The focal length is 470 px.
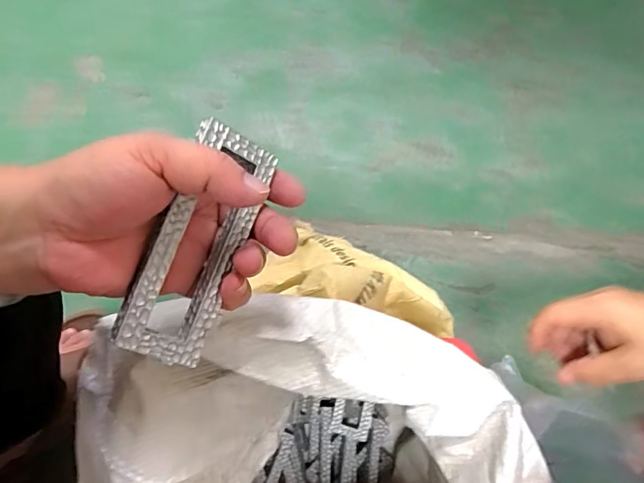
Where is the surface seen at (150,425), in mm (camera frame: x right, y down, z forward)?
(-94, 101, 253)

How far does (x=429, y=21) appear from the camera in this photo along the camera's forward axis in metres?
0.857

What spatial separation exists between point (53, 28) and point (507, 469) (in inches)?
35.92

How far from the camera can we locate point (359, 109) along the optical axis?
800mm

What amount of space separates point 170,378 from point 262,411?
0.128 m

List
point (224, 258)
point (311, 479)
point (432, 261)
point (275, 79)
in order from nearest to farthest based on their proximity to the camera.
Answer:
point (224, 258), point (311, 479), point (432, 261), point (275, 79)

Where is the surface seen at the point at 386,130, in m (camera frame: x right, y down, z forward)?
(0.105, -0.183, 0.788)

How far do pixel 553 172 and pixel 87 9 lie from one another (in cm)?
84.1

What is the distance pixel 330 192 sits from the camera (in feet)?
2.423

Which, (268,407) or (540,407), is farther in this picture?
(540,407)

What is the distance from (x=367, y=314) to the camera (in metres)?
0.309

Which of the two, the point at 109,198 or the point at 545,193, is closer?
the point at 109,198

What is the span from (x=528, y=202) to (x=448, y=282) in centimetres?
18.4

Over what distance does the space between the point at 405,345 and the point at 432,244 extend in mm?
424

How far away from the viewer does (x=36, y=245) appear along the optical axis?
0.186 metres

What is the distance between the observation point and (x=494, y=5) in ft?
2.851

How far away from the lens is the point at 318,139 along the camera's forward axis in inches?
30.66

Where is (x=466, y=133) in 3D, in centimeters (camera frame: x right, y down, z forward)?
(22.9, -17.3, 78.0)

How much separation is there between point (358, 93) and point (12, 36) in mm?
610

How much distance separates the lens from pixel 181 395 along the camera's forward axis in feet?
0.876

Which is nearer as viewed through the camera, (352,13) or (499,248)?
(499,248)

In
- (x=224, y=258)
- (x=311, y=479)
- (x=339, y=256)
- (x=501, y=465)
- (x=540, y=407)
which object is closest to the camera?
(x=224, y=258)

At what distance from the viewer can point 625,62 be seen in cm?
84.5
